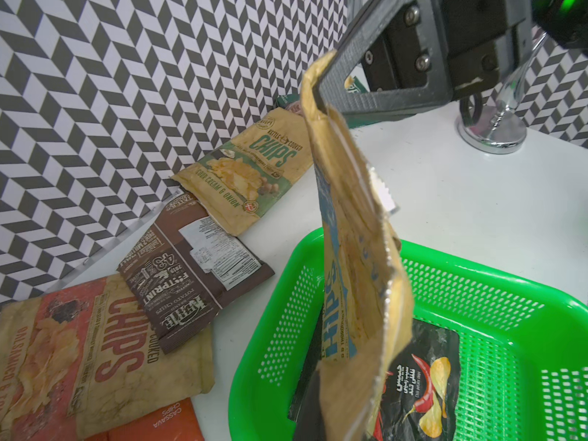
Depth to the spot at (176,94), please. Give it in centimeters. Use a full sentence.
From where the picture was taken, the spot at (176,94) is about 46.2 centimeters away.

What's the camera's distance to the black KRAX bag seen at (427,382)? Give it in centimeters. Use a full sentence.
The camera sees the black KRAX bag seen at (427,382) at a depth of 28.5 centimeters.

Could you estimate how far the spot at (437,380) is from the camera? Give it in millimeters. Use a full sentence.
From the lens, the spot at (437,380) is about 286 millimeters away.

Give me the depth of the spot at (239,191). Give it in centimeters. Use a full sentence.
The spot at (239,191) appears at a camera distance of 45.8 centimeters.

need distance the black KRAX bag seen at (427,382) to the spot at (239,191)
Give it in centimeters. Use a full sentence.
The straight-line distance between the black KRAX bag seen at (427,382) and the spot at (239,191) is 39.1 centimeters.

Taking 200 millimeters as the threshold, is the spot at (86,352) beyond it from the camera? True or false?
true

